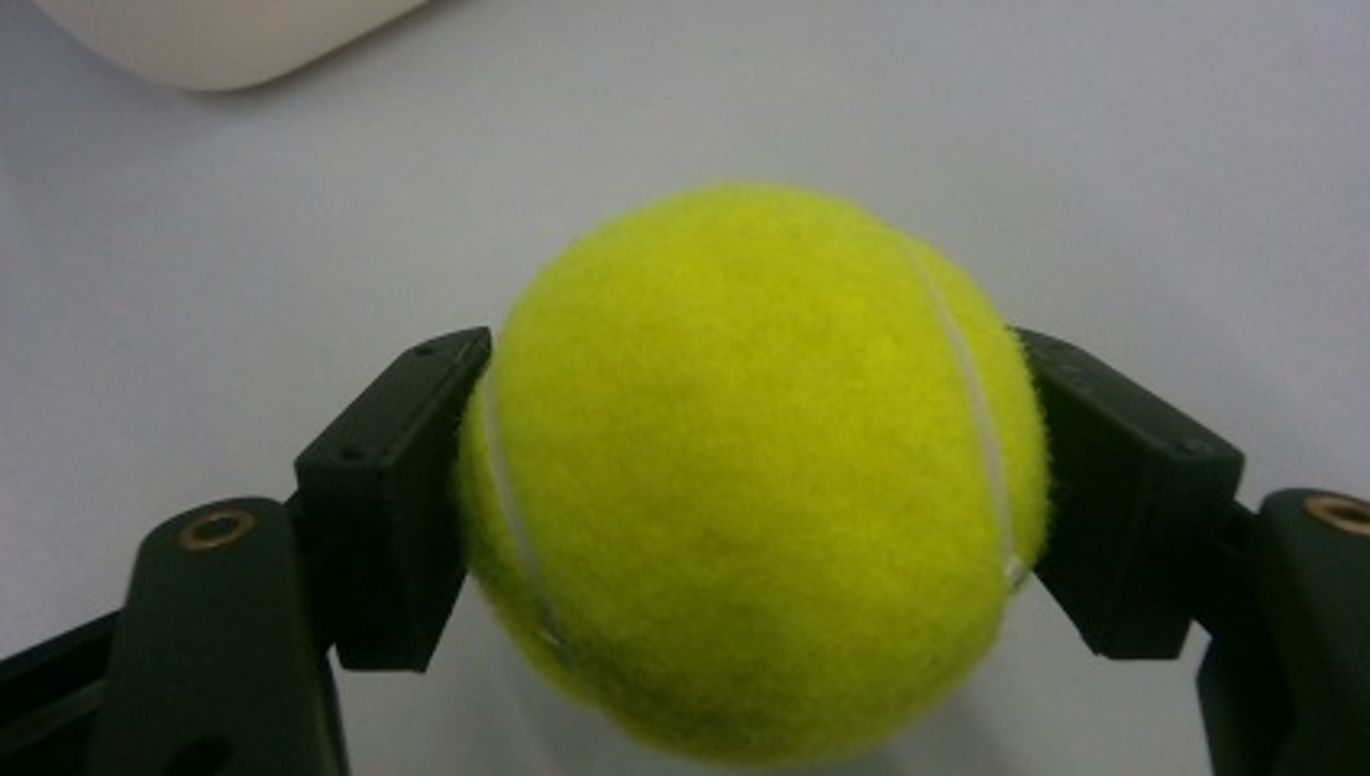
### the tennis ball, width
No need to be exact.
6 centimeters

